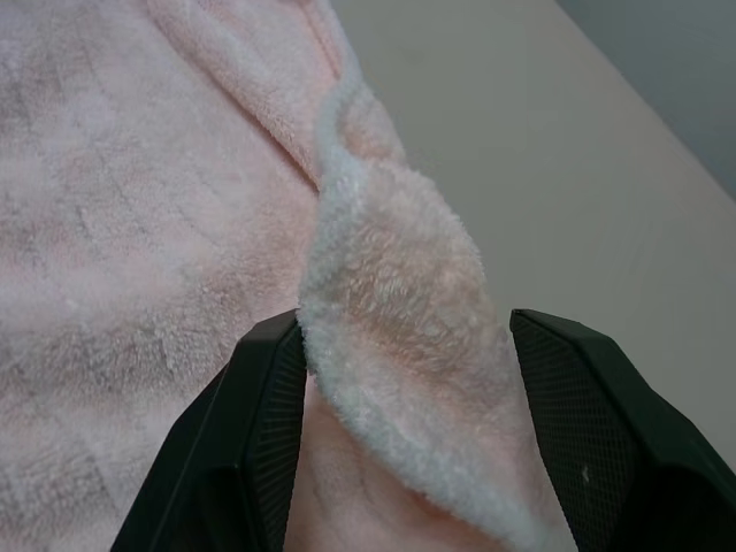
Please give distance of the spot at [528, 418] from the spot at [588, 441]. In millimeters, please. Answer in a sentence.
Taking depth into account, the spot at [528, 418] and the spot at [588, 441] are 23 mm apart.

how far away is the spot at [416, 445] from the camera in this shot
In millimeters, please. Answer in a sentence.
The distance from the camera to the spot at [416, 445] comes out to 83 mm.

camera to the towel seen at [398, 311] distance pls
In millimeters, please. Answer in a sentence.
The towel seen at [398, 311] appears at a camera distance of 88 mm.

